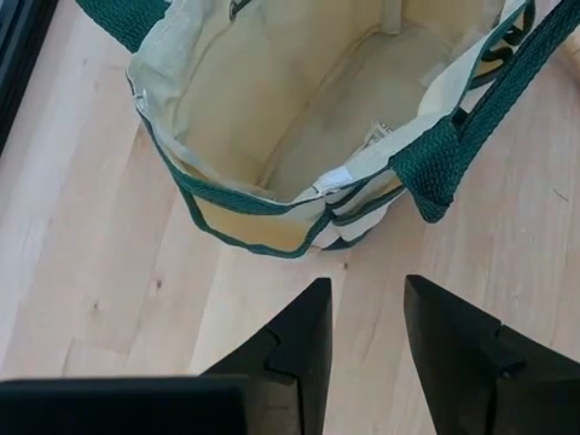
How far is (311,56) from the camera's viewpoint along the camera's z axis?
27.1cm

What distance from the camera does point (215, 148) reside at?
23.1cm

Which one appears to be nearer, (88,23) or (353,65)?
(353,65)

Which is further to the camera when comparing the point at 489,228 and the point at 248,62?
the point at 489,228

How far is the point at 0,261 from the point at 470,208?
355 millimetres

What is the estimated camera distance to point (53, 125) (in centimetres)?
33.9

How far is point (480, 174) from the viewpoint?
0.855 feet

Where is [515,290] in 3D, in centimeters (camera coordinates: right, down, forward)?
(14.7, 4.8, 24.1)

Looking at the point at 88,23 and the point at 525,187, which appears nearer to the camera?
the point at 525,187

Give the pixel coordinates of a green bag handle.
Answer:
[458, 144]

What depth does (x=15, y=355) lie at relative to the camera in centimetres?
30.5

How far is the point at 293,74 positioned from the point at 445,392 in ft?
0.766

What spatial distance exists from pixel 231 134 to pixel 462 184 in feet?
0.518

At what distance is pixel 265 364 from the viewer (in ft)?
0.202

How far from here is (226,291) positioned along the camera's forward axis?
0.281 metres

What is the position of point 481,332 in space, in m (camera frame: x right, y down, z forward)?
(0.035, 0.021, 0.068)

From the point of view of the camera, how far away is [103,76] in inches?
13.35

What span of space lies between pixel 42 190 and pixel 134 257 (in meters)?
0.100
